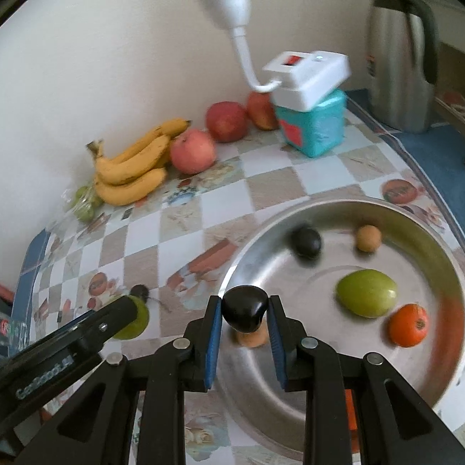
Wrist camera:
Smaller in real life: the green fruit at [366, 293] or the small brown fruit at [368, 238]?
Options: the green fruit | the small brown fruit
the small brown fruit

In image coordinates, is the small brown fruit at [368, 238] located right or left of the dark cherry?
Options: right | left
right

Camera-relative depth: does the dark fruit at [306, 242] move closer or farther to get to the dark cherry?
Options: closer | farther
closer

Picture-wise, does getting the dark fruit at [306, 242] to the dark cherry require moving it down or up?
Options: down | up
down

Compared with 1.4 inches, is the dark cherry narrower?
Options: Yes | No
Yes

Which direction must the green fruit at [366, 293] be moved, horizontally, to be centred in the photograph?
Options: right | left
left

